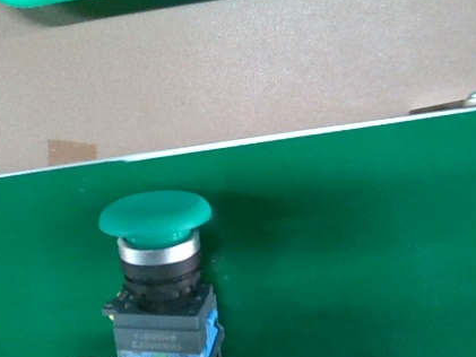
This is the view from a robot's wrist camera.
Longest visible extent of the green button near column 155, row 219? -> 40 millimetres end to end.
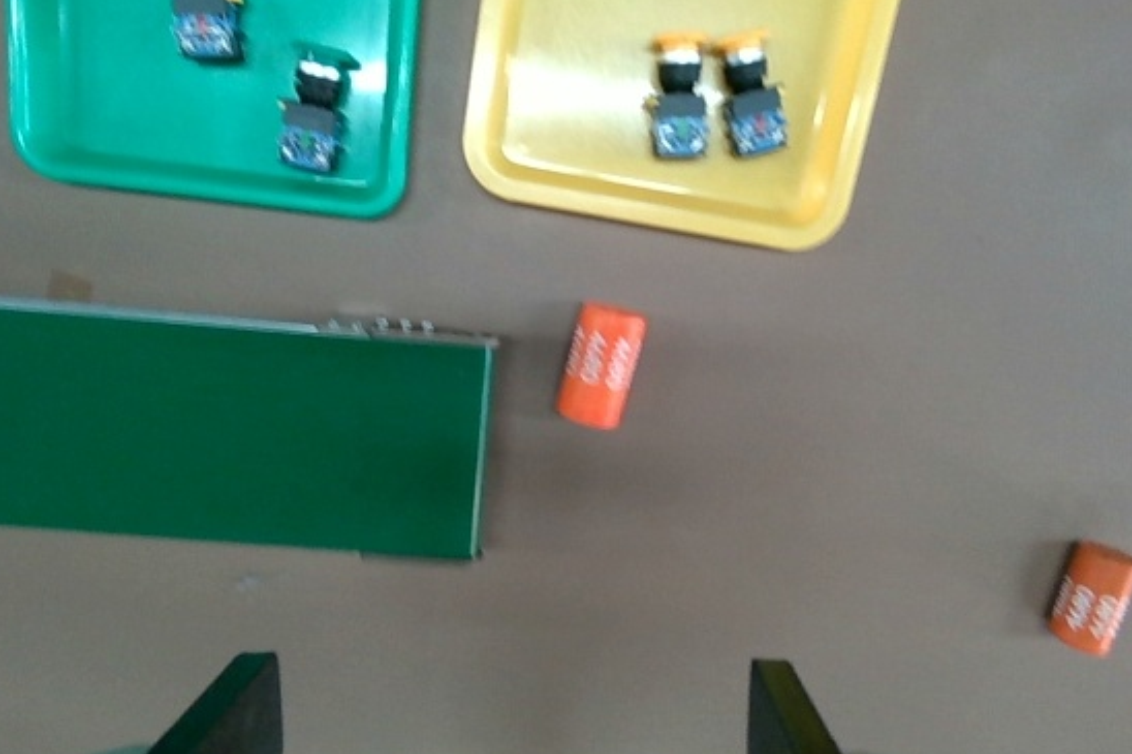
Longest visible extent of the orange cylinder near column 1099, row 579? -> 86 millimetres end to end.
